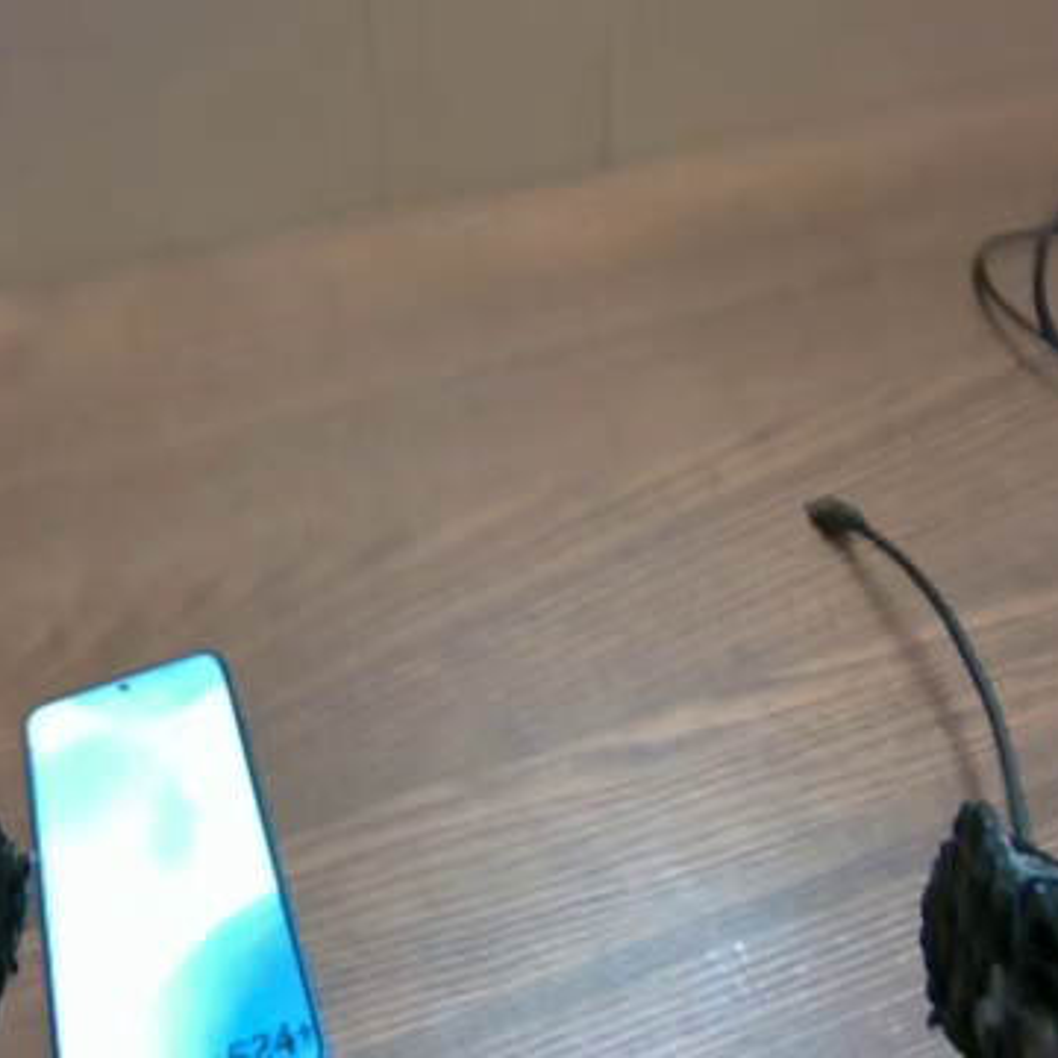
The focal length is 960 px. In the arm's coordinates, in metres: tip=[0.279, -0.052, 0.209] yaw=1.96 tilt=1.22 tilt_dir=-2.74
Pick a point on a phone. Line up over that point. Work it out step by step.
Phone: pixel (171, 938)
Where the gripper would land: below the picture
Error right in the picture ≈ -0.104 m
Error up in the picture ≈ 0.070 m
Picture right, in the arm's axes = (cos(yaw), sin(yaw)) = (cos(1.96), sin(1.96)) = (-0.379, 0.925)
Picture up, in the arm's axes = (-sin(yaw), cos(yaw)) = (-0.925, -0.379)
Move = error right × picture right + error up × picture up = -0.104 × (-0.379, 0.925) + 0.070 × (-0.925, -0.379) = (-0.025, -0.123) m
Goal = tip + move = (0.279, -0.052) + (-0.025, -0.123) = (0.254, -0.175) m
Distance to move = √((-0.025)² + (-0.123)²) = 0.126 m
Lined up before the move (within 0.02 m)? 0.126 ≥ 0.02, so no
